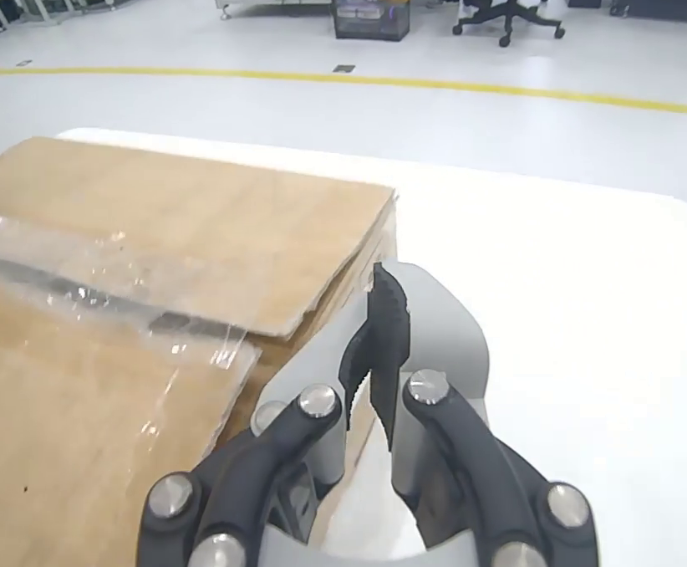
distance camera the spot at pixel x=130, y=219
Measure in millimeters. about 235 mm
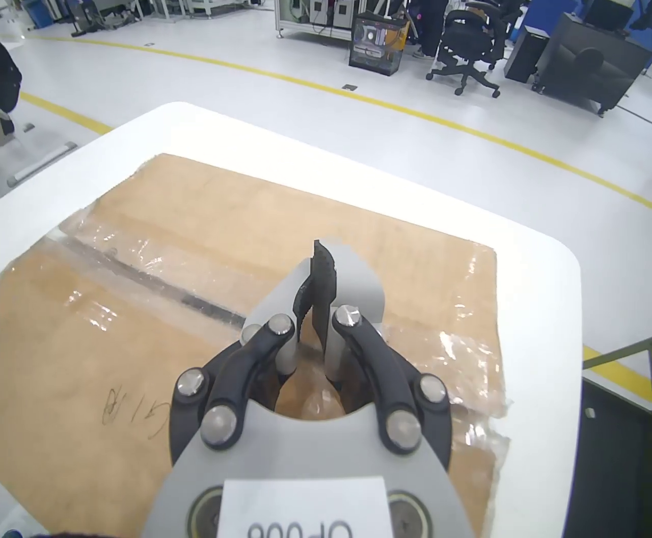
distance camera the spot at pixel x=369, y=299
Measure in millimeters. about 90 mm
